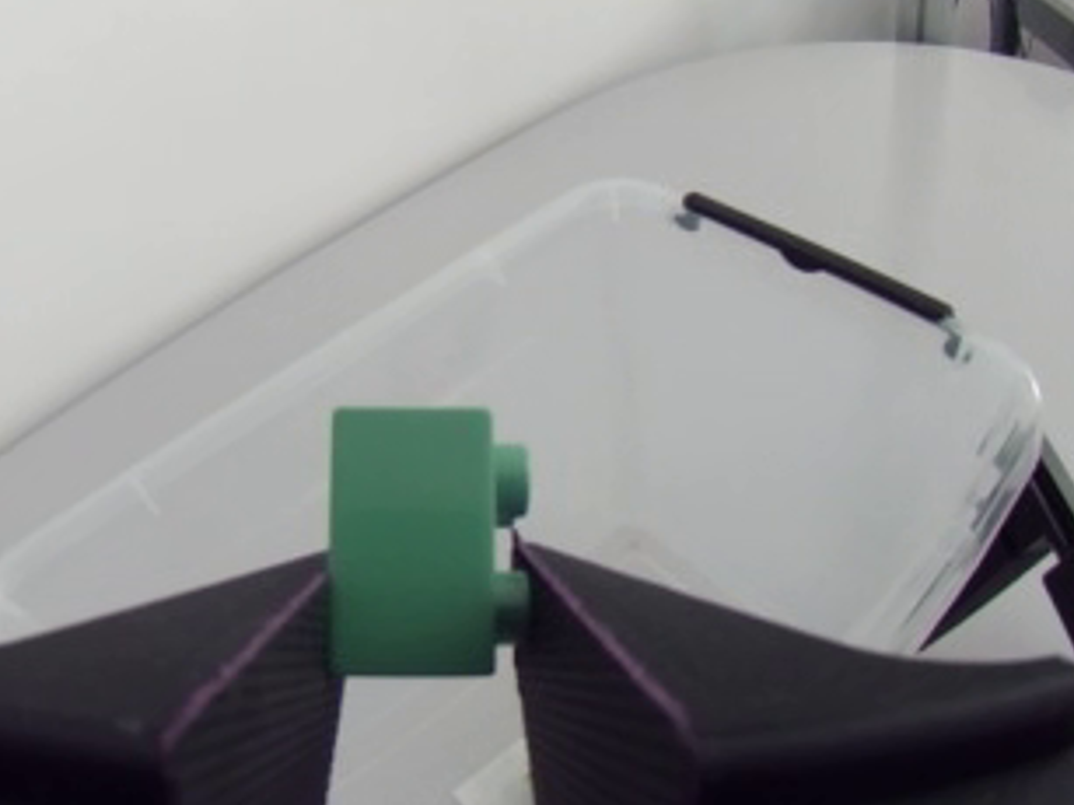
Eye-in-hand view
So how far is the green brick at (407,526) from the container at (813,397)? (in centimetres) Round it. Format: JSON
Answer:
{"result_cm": 21}
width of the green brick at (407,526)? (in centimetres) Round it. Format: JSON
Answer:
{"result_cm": 2}
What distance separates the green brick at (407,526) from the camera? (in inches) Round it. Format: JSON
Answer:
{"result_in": 4}
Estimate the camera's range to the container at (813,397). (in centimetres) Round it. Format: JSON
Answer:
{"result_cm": 26}
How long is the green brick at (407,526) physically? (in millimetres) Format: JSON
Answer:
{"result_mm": 34}
